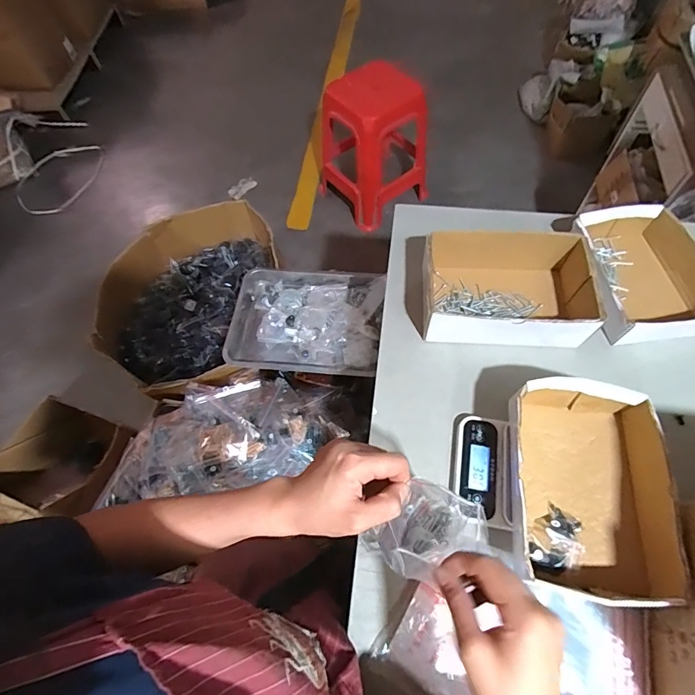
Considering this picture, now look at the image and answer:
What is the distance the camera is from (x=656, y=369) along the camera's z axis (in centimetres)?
64.8

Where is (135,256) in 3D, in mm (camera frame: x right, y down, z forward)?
(-709, -303, 1372)

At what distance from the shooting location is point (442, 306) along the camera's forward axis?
701 millimetres

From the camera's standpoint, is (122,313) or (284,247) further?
(284,247)

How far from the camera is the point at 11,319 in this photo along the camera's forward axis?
187.6 cm

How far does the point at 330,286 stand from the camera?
1.084 m

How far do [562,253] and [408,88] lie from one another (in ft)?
3.882

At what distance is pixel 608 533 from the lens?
0.512 meters

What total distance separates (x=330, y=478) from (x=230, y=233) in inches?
47.56

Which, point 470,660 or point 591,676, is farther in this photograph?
point 591,676

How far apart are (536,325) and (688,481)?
300 millimetres

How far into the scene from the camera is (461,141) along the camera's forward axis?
80.40 inches

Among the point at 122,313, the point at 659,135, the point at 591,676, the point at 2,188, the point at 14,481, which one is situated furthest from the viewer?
the point at 2,188

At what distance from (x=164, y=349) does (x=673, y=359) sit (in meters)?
1.243

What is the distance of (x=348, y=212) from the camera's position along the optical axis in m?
1.922

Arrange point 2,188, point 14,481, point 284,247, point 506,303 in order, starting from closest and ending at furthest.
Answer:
point 506,303 → point 14,481 → point 284,247 → point 2,188

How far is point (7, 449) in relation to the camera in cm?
98.9

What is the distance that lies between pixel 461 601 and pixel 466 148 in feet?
6.999

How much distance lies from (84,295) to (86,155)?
0.926 metres

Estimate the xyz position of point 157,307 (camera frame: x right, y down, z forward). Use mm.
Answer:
(-636, -135, 1373)

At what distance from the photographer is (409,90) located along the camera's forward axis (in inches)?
60.99

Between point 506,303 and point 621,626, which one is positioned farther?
point 506,303

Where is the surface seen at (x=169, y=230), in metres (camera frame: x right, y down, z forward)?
(-0.572, -0.377, 1.322)
